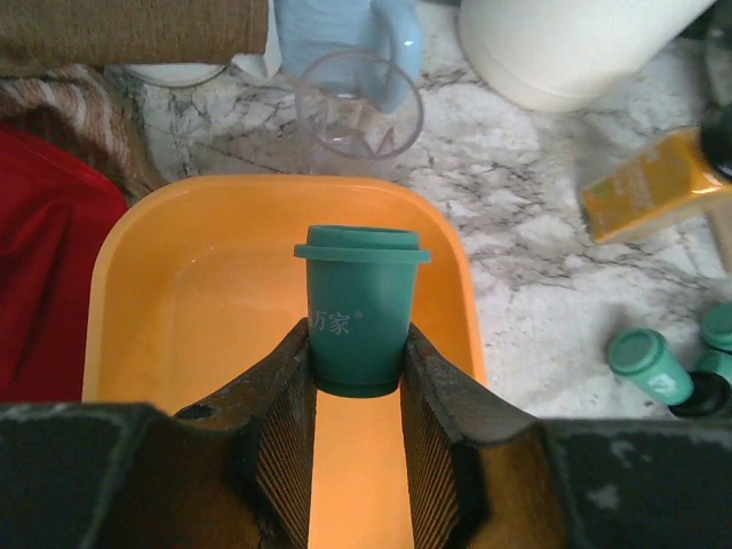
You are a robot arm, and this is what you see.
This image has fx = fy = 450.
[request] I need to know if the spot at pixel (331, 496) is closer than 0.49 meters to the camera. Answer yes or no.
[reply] yes
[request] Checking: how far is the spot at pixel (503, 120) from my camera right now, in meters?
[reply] Close to 0.320 meters.
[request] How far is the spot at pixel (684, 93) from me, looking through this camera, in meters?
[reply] That's 0.361 meters.
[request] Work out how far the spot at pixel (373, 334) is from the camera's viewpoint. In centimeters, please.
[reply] It's roughly 11.6 centimeters from the lens.
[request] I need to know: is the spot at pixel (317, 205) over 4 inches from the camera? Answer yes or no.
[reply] yes
